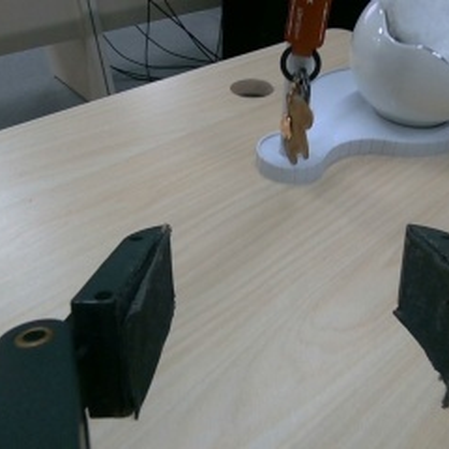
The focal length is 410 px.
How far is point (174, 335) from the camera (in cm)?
22.5
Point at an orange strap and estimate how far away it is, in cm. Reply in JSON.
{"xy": [307, 21], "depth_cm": 26.0}
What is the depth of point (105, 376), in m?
0.071
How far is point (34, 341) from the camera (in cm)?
6.5
